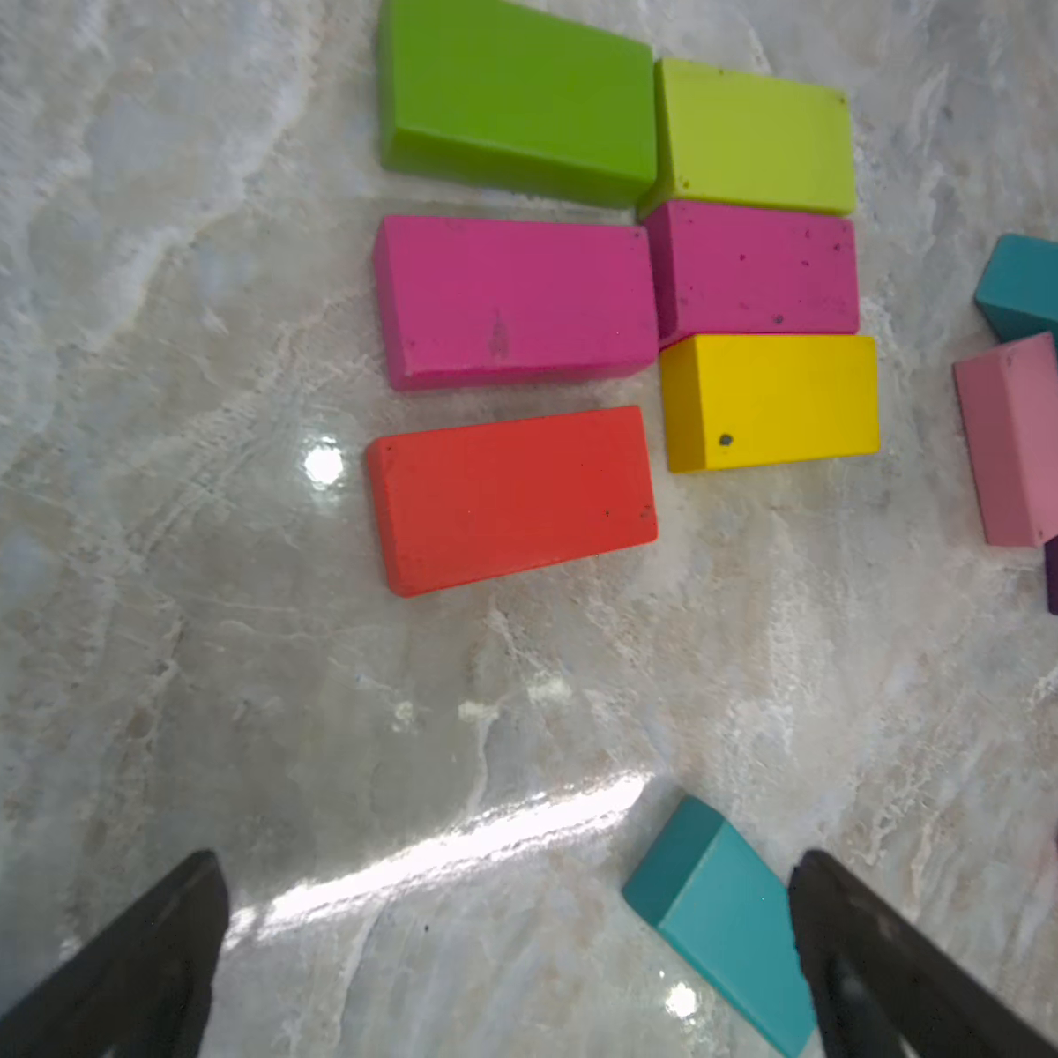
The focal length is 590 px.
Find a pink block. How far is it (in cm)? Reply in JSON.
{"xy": [503, 299], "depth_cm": 12.1}
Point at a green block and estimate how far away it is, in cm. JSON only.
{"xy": [516, 97], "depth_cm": 12.2}
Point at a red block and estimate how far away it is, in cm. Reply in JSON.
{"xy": [503, 497], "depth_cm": 12.2}
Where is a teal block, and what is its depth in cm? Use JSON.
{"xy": [704, 890], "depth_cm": 13.9}
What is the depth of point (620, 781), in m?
0.149
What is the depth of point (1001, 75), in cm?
20.5
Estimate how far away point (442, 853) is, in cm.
13.2
